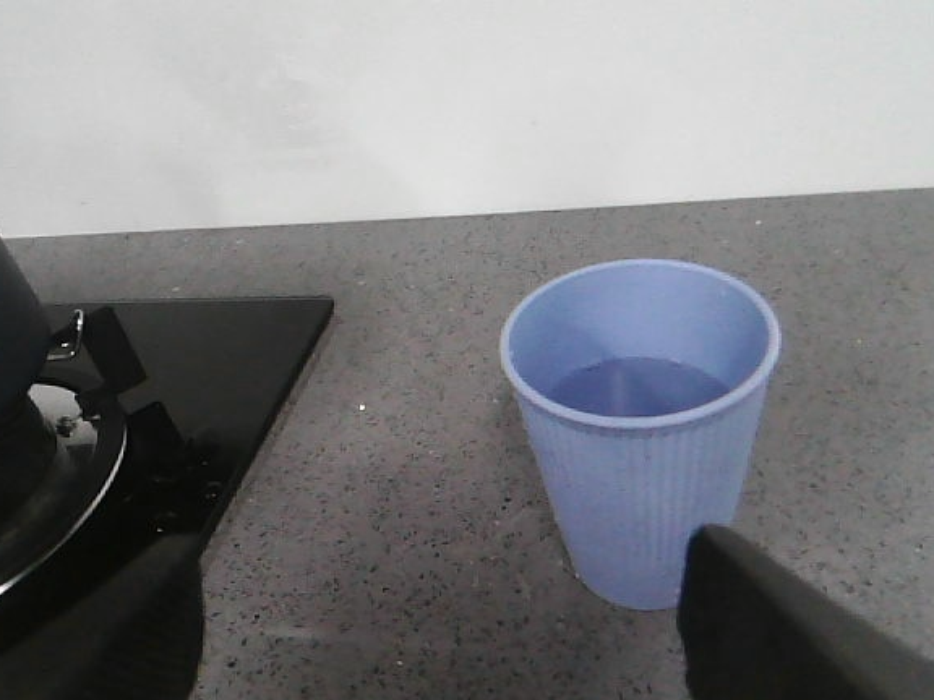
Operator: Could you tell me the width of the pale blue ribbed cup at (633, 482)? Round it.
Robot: 7 centimetres
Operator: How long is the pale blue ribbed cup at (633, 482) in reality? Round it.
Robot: 12 centimetres
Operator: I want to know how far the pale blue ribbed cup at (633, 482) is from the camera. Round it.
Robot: 23 centimetres
